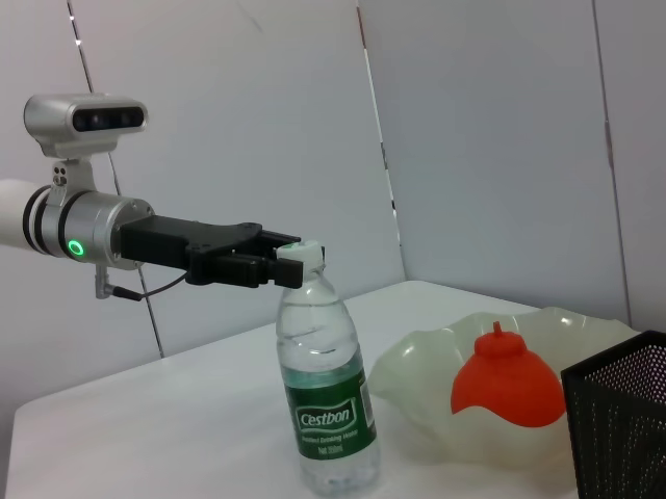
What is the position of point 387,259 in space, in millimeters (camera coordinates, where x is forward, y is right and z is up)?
(1021, 77, -14)

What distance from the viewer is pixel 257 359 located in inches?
30.91

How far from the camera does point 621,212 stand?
66.0 cm

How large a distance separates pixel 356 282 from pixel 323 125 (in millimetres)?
250

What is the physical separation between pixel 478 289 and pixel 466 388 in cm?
42.5

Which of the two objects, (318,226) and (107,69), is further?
(318,226)

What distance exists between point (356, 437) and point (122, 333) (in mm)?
514

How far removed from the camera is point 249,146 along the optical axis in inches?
35.18

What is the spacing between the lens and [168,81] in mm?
833

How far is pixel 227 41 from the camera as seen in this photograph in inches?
33.91

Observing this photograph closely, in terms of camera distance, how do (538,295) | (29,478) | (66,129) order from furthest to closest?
(538,295) → (29,478) → (66,129)

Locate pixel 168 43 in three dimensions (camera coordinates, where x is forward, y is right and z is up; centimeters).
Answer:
(82.7, -22.4, 27.1)

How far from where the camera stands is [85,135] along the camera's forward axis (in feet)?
1.420

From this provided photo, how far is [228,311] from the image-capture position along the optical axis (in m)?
0.911

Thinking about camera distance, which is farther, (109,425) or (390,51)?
(390,51)

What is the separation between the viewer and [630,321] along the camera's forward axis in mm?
688

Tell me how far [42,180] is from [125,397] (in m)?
0.286

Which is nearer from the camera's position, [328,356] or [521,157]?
[328,356]

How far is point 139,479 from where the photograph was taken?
0.537m

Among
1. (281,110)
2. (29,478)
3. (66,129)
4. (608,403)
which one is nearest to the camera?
(608,403)

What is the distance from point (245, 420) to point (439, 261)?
1.451 ft

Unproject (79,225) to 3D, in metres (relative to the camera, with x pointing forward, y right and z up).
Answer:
(0.448, -0.184, 0.018)

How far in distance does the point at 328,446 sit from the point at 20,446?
401mm
